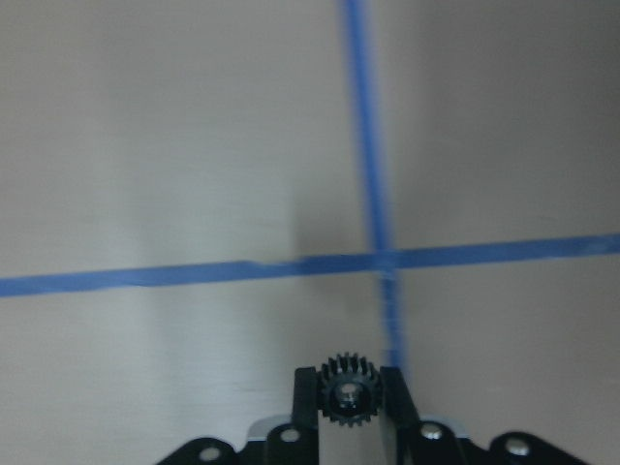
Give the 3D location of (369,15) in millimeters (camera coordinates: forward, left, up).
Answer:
(207, -26, 101)

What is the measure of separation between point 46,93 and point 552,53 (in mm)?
242

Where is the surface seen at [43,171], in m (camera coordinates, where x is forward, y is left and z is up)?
(0.228, 0.137, 0.032)

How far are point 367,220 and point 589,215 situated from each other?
110mm

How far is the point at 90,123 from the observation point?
0.727ft

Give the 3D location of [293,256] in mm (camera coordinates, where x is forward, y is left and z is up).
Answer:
(232, 10, -11)

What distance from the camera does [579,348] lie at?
237 millimetres

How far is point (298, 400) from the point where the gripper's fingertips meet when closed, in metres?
0.036

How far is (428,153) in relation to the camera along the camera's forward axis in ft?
0.718

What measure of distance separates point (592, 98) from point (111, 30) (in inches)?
9.02

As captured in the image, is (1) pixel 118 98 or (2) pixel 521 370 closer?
(1) pixel 118 98

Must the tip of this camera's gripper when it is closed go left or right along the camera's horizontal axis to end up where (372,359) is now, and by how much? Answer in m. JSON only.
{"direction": "right", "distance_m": 0.020}

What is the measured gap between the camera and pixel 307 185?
0.224 m

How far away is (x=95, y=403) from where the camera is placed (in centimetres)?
25.3

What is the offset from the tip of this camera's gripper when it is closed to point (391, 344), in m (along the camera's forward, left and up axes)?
(0.080, -0.030, -0.001)

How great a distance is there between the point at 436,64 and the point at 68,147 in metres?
0.184

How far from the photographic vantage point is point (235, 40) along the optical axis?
0.211 metres

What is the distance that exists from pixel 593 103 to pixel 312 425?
197mm

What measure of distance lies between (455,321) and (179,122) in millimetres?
173

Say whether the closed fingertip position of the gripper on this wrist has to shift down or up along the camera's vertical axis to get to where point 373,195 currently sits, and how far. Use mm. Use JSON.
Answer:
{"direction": "up", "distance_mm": 77}

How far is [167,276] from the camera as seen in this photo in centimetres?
23.7

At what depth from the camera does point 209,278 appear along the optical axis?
0.236m

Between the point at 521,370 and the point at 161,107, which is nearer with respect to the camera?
the point at 161,107

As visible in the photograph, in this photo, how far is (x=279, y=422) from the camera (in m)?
0.118
